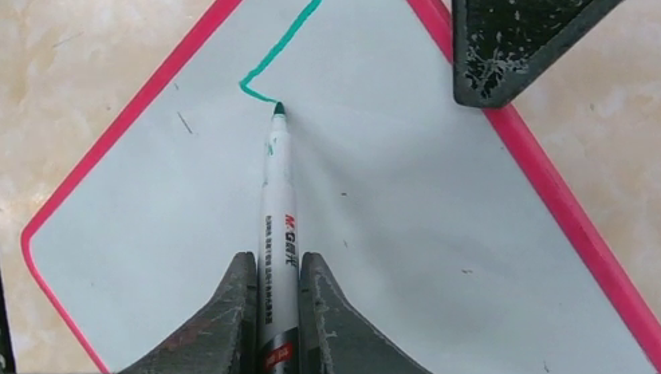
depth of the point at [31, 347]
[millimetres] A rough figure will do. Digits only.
342

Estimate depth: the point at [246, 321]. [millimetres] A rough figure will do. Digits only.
95

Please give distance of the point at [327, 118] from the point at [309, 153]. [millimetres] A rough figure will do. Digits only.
15

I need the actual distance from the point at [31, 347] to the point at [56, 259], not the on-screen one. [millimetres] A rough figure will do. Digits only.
83

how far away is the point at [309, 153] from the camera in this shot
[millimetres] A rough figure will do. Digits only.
188

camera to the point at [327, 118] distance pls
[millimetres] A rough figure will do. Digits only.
179

